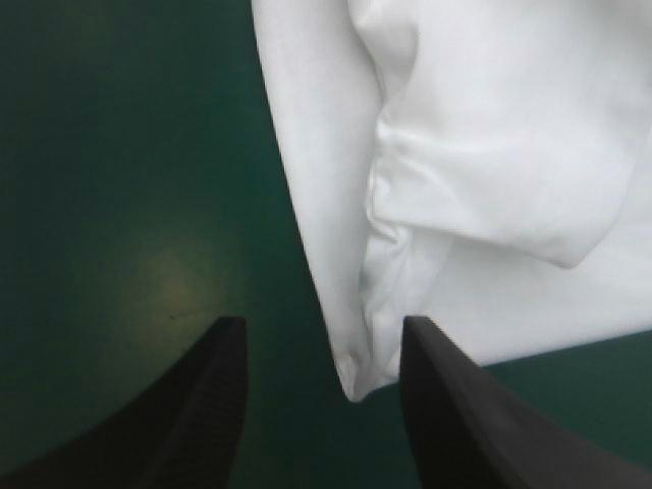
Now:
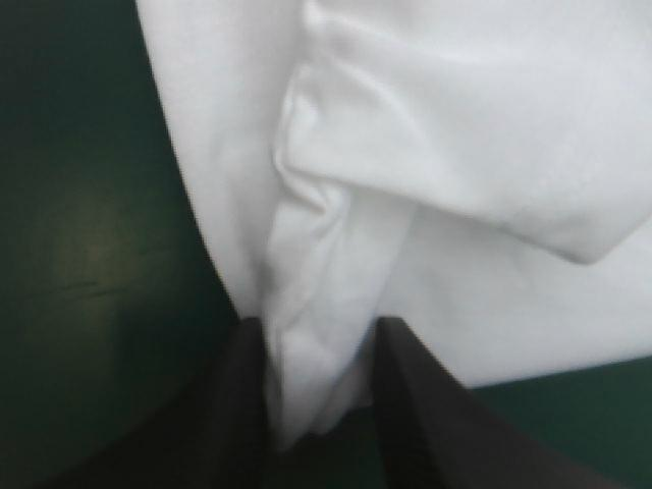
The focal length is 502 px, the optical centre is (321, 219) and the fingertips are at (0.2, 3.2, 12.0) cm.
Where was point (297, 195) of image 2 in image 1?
[381, 233]
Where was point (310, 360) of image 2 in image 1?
[389, 331]
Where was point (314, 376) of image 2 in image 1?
[391, 342]
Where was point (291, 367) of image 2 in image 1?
[378, 334]
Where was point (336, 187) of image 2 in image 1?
[403, 228]
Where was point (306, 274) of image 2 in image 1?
[387, 278]
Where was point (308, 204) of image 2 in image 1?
[387, 238]
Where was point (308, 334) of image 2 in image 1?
[388, 315]
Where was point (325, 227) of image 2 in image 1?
[398, 251]
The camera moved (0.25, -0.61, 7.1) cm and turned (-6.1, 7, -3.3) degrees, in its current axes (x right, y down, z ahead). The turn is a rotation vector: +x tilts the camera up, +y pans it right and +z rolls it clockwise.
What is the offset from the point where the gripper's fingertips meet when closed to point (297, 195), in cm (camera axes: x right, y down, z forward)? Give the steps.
Match in image 1: (381, 233)
Lens distortion: small, but the point shifts too little to triangulate reliably
Depth by eye ≈ 10.4 cm
Right of the camera = (x − centre x) × depth ÷ focal length = (297 − 321) × 10.4 ÷ 502 = -0.5 cm
Down from the camera = (y − centre y) × depth ÷ focal length = (195 − 219) × 10.4 ÷ 502 = -0.5 cm
Offset = (right, down, depth) − fingertips = (-0.5, -0.5, 10.4) − (0.2, 3.2, 12.0) = (-0.7, -3.7, -1.6) cm
Would the fingertips close on that exact spot? no
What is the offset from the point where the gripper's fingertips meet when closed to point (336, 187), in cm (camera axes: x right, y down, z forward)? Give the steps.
Match in image 1: (403, 228)
Lens distortion: small
With the camera's turn undone = (403, 228) rotated by (6.1, -7, 3.3) degrees = (342, 178)
Disparity in y = 178 − 187 = -9 px, too small to triangulate
Depth by eye ≈ 10.3 cm
Right of the camera = (x − centre x) × depth ÷ focal length = (336 − 321) × 10.3 ÷ 502 = 0.3 cm
Down from the camera = (y − centre y) × depth ÷ focal length = (187 − 219) × 10.3 ÷ 502 = -0.7 cm
Offset = (right, down, depth) − fingertips = (0.3, -0.7, 10.3) − (0.2, 3.2, 12.0) = (0.1, -3.9, -1.7) cm
Would the fingertips close on that exact spot? no
